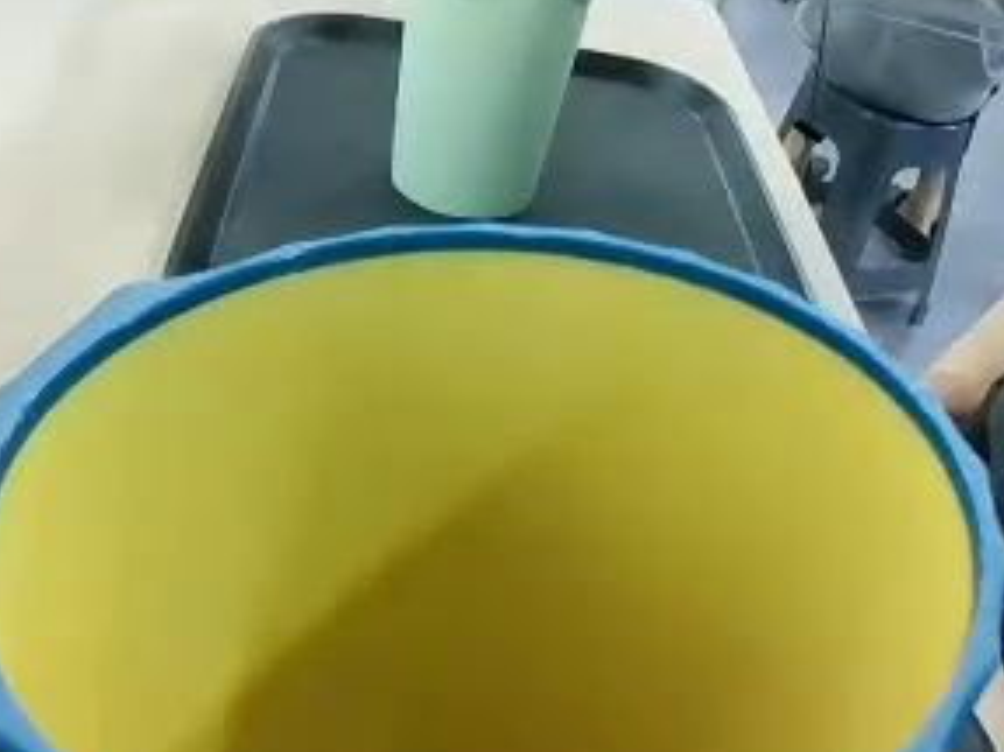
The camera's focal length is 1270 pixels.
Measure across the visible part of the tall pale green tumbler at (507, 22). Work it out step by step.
Actual size ~ 7.3 cm
Opposite edges: (409, 13), (583, 29)
Size in the image = sqrt((583 - 409)**2 + (29 - 13)**2) = 175 px
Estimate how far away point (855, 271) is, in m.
2.246
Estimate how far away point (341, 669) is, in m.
0.137
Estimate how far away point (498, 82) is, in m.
0.511
